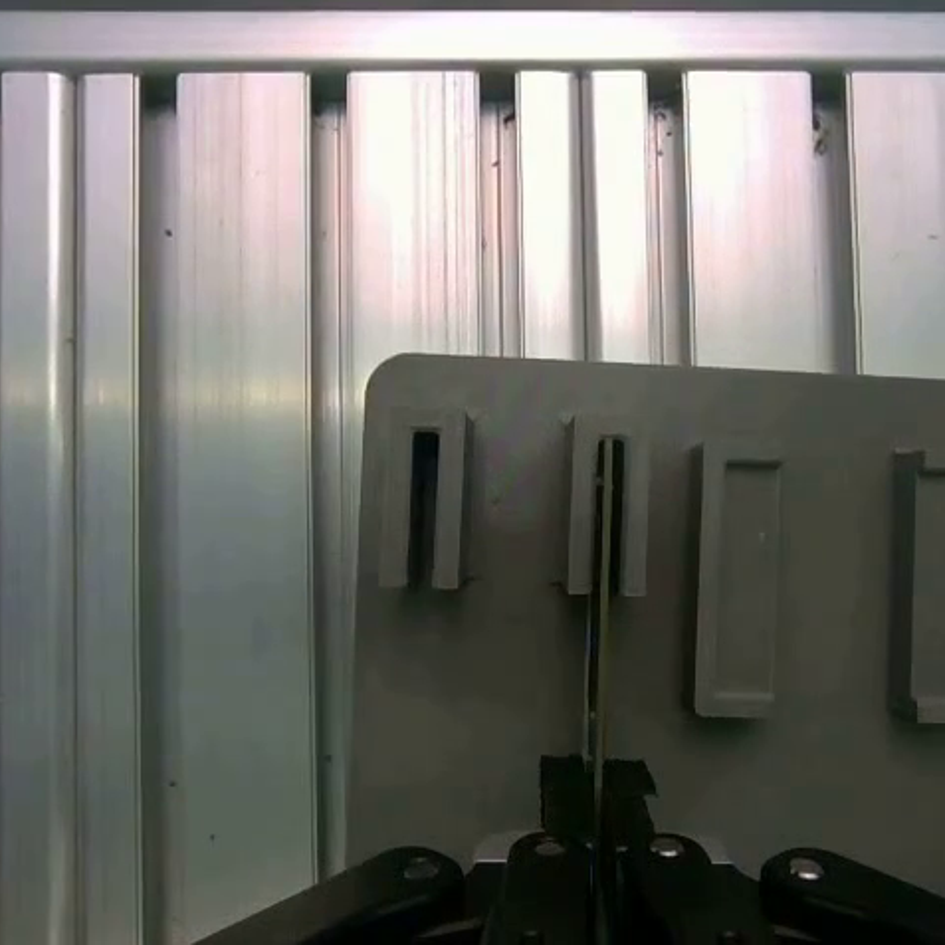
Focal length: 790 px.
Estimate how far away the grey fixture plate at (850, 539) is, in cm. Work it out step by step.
Physical size ≈ 11.0 cm
Edges: (756, 868), (781, 373)
Size in pixels = √((781 − 756)² + (868 − 373)²) = 496 px
Distance = focal length × physical size / size in pixels = 790 × 11.0 / 496 = 17.5 cm
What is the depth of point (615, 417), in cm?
17.2
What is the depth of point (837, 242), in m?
0.188
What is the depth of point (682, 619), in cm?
17.2
